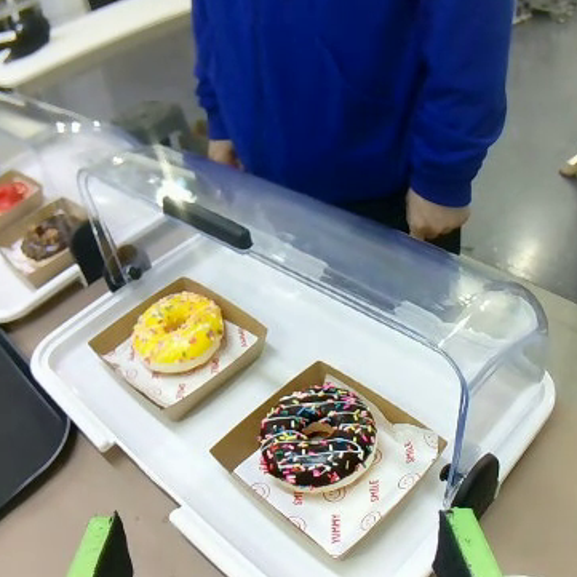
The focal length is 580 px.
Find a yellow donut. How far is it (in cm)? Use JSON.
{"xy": [178, 334], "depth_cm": 54.5}
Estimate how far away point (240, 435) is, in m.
0.469
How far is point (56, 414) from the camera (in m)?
0.538
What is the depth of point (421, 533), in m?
0.414
